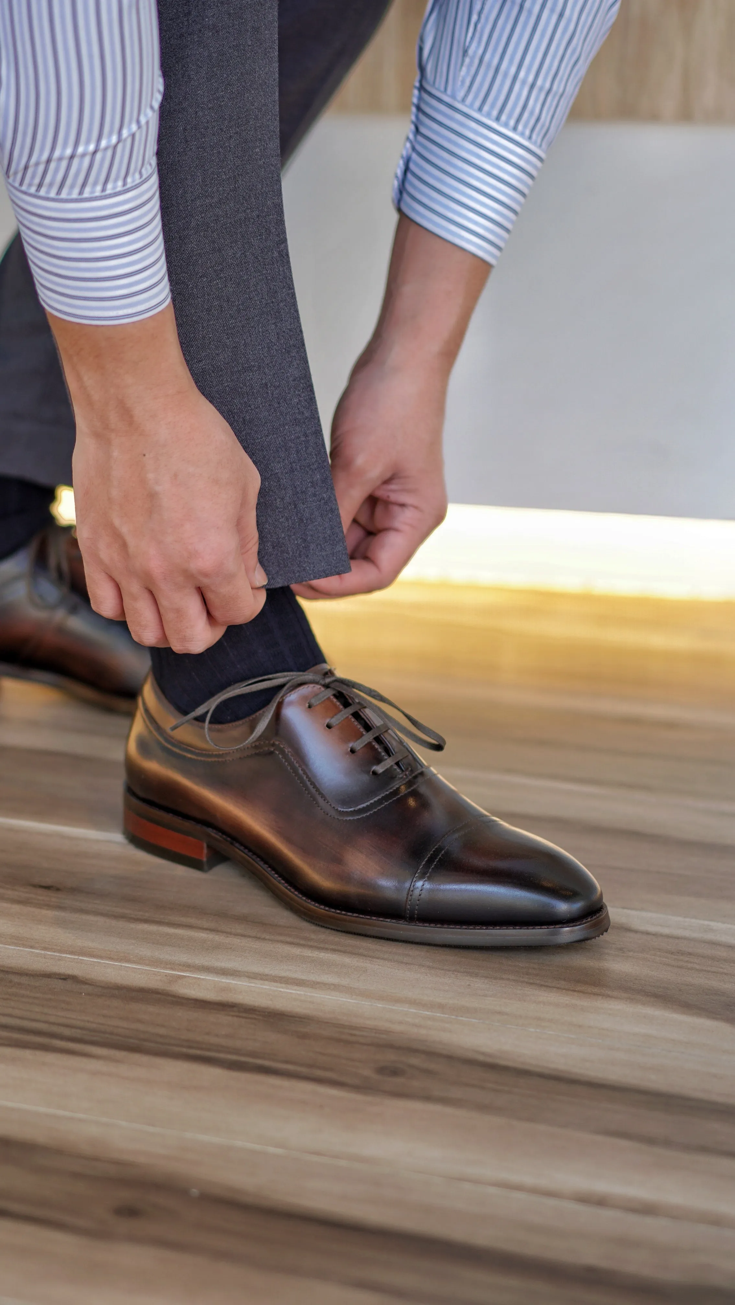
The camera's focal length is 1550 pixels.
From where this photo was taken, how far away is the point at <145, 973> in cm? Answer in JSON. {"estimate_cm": 75.5}
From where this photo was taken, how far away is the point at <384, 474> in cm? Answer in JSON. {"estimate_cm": 93.7}
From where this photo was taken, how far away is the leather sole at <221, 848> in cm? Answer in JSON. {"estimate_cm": 86.0}
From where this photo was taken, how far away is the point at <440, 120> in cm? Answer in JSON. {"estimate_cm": 94.3}
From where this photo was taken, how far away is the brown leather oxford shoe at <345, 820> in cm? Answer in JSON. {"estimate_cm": 80.7}
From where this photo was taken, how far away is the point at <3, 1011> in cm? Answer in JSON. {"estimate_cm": 71.7}
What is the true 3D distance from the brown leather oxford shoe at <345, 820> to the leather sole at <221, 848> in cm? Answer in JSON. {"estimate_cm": 9.0}
